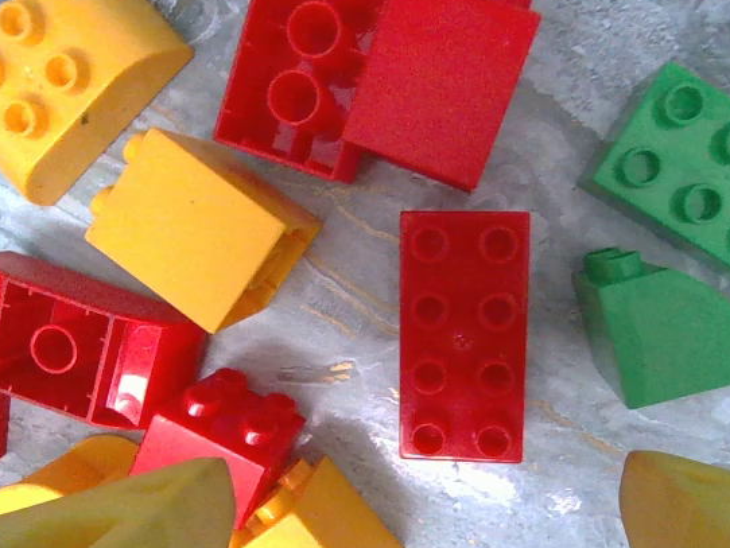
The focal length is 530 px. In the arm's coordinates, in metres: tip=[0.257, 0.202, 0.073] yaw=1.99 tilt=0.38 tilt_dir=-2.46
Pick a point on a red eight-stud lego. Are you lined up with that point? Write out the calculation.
Red eight-stud lego: at (462, 335)
Going straight down, the gripper lands at: (442, 412)
Error right in the picture ≈ 0.005 m
Error up in the picture ≈ 0.019 m
Picture right, in the arm's axes = (cos(yaw), sin(yaw)) = (cos(1.99), sin(1.99)) = (-0.407, 0.913)
Picture up, in the arm's axes = (-sin(yaw), cos(yaw)) = (-0.913, -0.407)
Move = error right × picture right + error up × picture up = 0.005 × (-0.407, 0.913) + 0.019 × (-0.913, -0.407) = (-0.019, -0.003) m
Target = tip + move = (0.257, 0.202) + (-0.019, -0.003) = (0.238, 0.199) m
Length of the move = √((-0.019)² + (-0.003)²) = 0.019 m
Lined up (within 0.02 m)? 0.019 < 0.02, so yes
